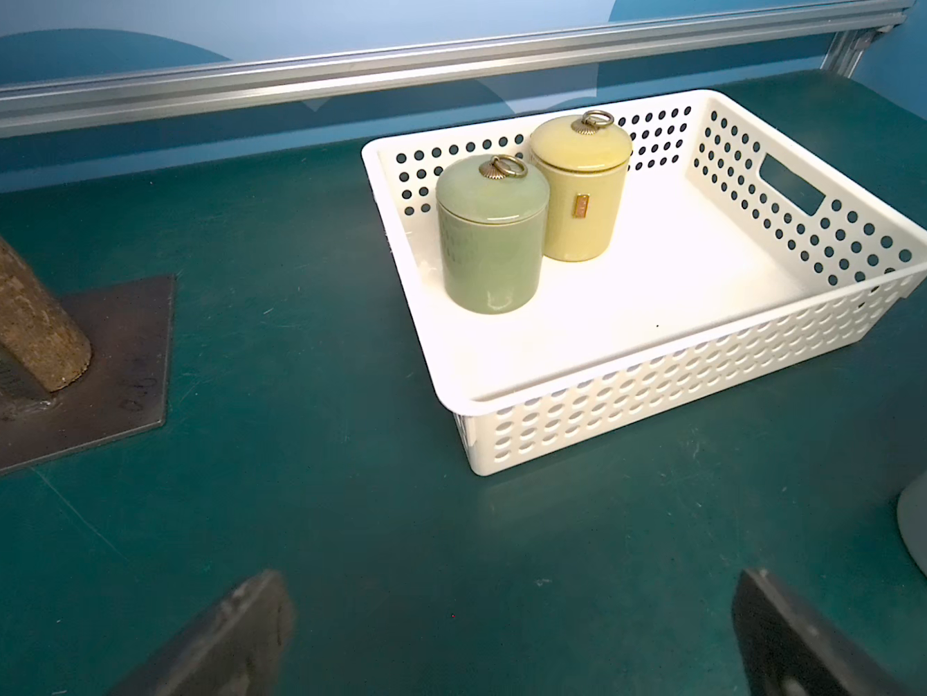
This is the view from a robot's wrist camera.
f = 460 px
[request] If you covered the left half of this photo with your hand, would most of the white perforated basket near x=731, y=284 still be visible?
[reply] Yes
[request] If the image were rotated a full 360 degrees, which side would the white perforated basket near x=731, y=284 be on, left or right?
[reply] Right
